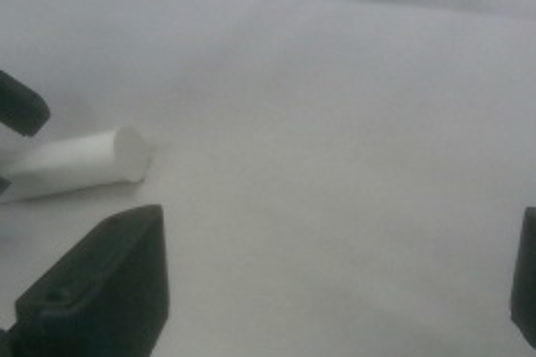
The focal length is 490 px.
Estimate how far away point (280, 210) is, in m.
0.204
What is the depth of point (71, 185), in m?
0.239
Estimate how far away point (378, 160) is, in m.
0.206
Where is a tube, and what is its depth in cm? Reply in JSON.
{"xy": [78, 164], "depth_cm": 22.9}
